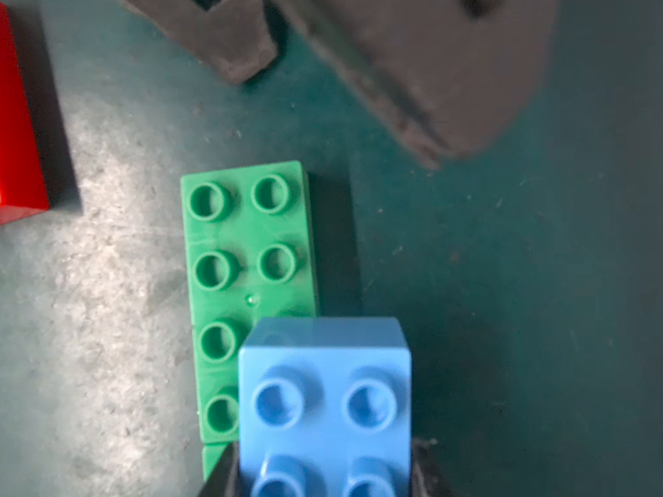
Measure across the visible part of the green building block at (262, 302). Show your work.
Physical span: about 3.3 cm
Edges: (190, 308), (316, 298)
Span in the image = sqrt((316 - 190)^2 + (308 - 298)^2) = 126 px
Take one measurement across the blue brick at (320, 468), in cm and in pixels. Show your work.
Physical span: about 3.0 cm
Edges: (239, 468), (409, 468)
Span in the image = 409 - 239 = 170 px
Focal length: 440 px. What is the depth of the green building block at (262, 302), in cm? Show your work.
Distance = focal length * physical span / span in the image = 440 * 3.3 / 126 = 11.5 cm
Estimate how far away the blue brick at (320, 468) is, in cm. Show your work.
Distance = focal length * physical span / span in the image = 440 * 3.0 / 170 = 7.8 cm
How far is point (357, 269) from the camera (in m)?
0.136
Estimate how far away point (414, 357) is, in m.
0.133
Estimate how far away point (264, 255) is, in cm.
11.0
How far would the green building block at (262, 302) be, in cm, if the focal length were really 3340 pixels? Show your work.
Distance = focal length * physical span / span in the image = 3340 * 3.3 / 126 = 87.5 cm
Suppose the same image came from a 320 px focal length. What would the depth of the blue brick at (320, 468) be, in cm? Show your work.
Distance = focal length * physical span / span in the image = 320 * 3.0 / 170 = 5.6 cm
